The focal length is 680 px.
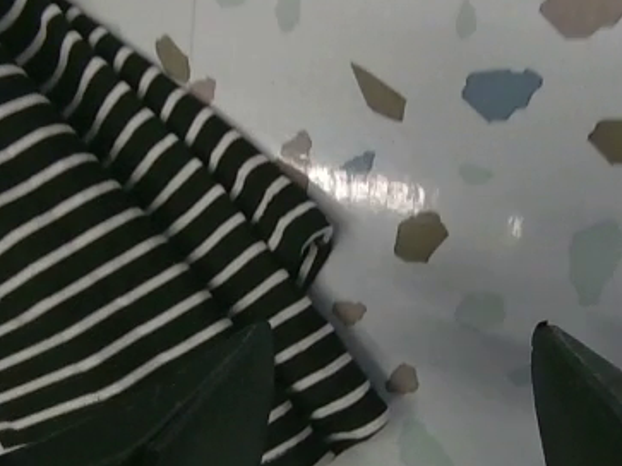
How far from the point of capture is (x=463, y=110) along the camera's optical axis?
161mm

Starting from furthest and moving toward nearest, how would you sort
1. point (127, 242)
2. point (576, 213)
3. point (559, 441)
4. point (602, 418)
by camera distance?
1. point (127, 242)
2. point (576, 213)
3. point (559, 441)
4. point (602, 418)

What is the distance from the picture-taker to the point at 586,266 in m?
0.156

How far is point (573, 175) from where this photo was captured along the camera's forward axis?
153 mm

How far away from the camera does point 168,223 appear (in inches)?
7.88

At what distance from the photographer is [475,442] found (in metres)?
0.180

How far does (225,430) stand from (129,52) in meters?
0.128

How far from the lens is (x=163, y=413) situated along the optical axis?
0.096 meters

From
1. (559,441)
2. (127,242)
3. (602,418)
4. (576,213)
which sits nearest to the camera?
(602,418)

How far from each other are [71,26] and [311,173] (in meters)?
0.083

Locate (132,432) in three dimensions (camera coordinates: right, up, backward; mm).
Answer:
(-22, -25, -88)

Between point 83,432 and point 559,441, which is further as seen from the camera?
point 559,441

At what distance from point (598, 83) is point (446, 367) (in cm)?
8.3

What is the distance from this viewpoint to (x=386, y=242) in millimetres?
179

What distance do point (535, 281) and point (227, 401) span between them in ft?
0.288

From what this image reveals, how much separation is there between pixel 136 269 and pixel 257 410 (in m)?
0.075

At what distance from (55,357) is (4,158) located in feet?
0.189

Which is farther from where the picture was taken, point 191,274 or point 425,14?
point 191,274

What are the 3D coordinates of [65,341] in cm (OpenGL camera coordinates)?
(-6.9, -3.1, -20.2)

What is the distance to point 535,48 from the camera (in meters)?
0.150

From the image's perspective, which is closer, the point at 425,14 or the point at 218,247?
the point at 425,14

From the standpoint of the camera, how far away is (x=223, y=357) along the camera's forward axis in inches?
4.80

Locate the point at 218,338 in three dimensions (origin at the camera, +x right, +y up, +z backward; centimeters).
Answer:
(-2.5, -2.9, -19.1)
